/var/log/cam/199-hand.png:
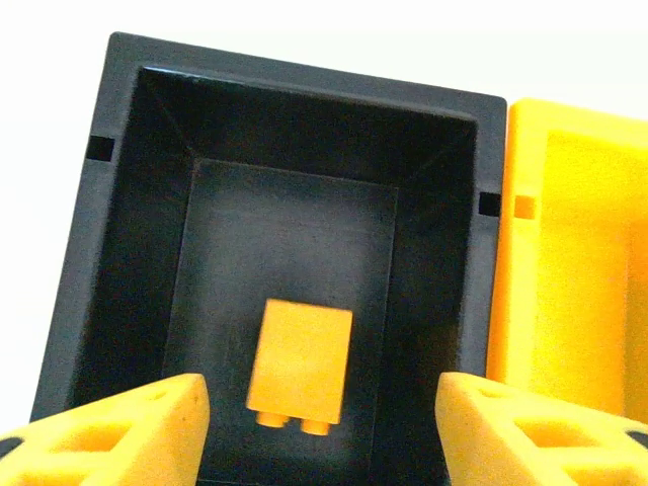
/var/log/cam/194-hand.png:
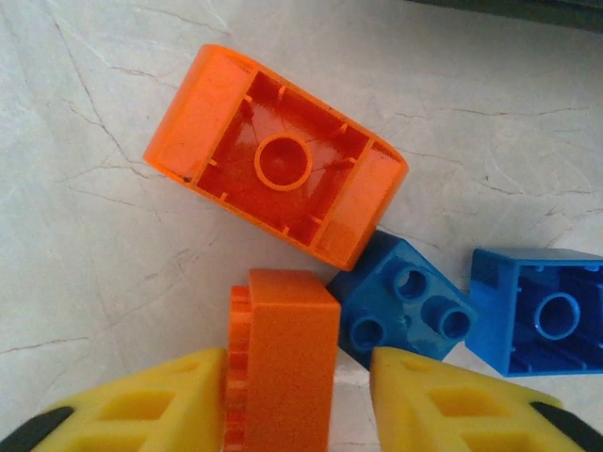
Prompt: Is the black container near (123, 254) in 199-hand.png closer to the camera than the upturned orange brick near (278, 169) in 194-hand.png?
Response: No

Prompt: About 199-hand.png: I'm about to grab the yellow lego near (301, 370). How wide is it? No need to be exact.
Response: 3 cm

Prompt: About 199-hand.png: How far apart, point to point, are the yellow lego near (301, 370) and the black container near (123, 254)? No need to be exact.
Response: 8 cm

